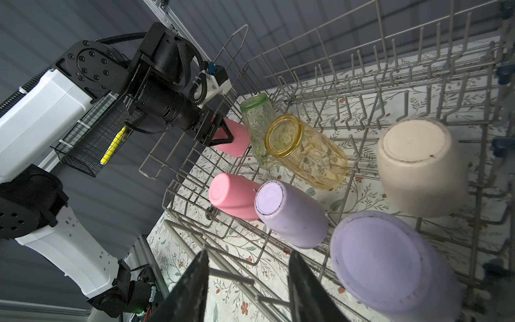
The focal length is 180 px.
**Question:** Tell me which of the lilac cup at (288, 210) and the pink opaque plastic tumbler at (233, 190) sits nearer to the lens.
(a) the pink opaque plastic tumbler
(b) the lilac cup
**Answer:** b

